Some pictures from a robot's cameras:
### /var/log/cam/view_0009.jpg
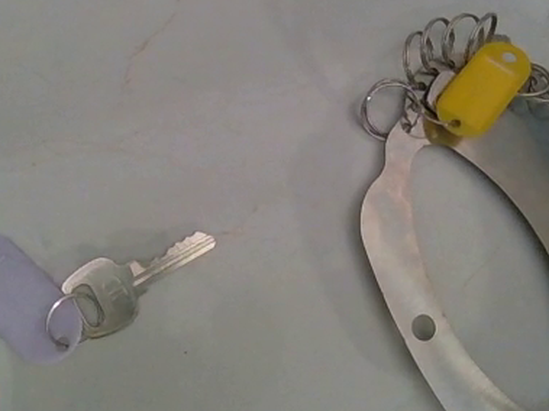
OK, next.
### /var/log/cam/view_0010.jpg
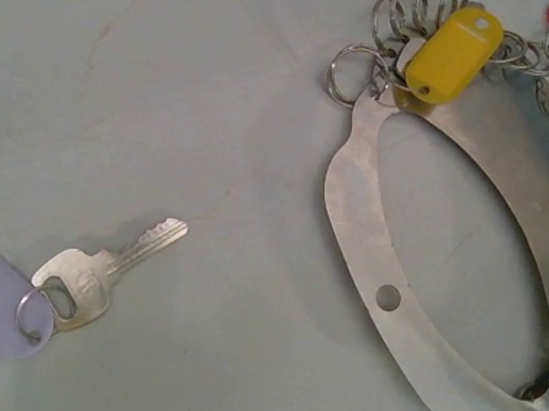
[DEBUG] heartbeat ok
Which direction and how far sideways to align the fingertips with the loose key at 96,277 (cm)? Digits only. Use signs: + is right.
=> -5.7
